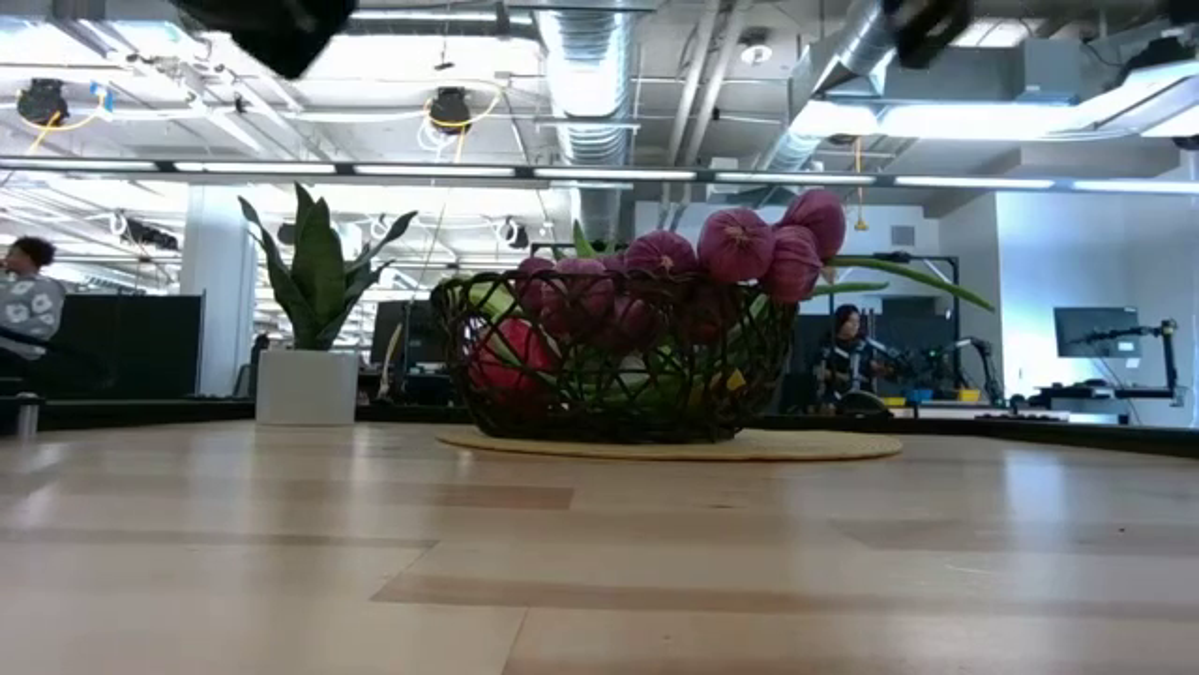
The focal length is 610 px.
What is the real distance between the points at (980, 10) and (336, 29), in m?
0.33
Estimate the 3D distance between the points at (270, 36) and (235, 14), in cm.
10.4
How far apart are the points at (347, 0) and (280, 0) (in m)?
0.12
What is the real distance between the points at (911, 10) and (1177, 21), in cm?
16.1
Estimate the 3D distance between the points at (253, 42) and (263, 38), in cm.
1.8
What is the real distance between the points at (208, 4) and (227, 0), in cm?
2.5
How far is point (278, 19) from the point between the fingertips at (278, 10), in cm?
0.3
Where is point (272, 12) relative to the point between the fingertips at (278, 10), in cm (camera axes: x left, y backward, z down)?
0.1, 0.3, 0.2
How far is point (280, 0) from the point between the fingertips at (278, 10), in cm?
0.4
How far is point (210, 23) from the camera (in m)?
0.28
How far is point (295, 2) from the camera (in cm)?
31.5
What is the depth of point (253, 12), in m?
0.23
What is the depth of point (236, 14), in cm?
23.8
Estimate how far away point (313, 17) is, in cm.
32.8
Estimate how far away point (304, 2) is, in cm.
33.1
